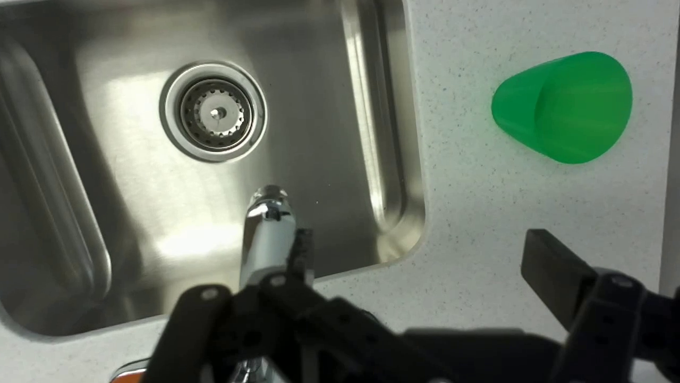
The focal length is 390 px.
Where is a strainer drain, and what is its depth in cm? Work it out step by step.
Pixel: (211, 101)
Opposite edges: (163, 112), (264, 112)
Size in the image = 264 − 163 = 101 px
Real size ≈ 11.6 cm
Distance = focal length × real size ÷ size in the image = 390 × 11.6 ÷ 101 = 44.8 cm
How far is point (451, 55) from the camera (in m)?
0.330
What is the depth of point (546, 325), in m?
0.420
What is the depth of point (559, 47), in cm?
34.2
